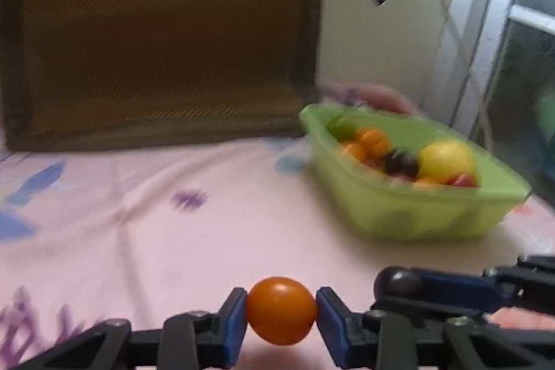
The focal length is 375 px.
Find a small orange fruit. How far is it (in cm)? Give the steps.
Pixel: (281, 310)
Endpoints: (282, 277), (282, 345)
Size in the image = 345 - 277 = 68 px
True size ≈ 2.8 cm
Depth = focal length × true size / size in the image = 375 × 2.8 / 68 = 15.4 cm
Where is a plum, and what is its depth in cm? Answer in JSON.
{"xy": [396, 280], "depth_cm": 17.0}
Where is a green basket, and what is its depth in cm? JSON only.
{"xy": [404, 216], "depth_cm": 24.2}
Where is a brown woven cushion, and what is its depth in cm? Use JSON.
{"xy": [158, 10], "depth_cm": 34.0}
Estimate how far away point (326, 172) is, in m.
0.30
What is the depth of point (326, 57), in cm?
49.0
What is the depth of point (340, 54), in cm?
49.8
